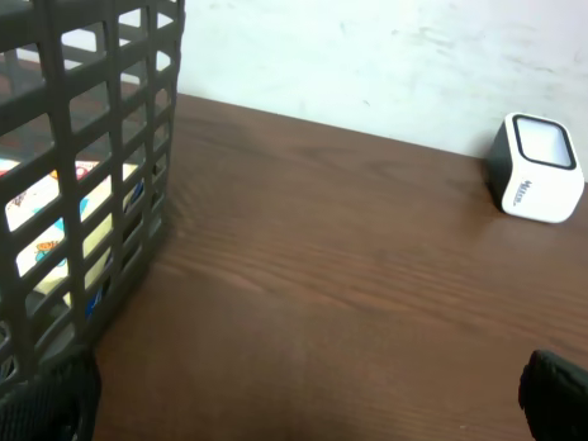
With the camera turning leftward, would whatever is at the centre of the current view leave the shot later or earlier than the white boxy plastic scanner? Later
With the gripper at the image centre, which of its sides is more likely to bump the white boxy plastic scanner, left or right? Right
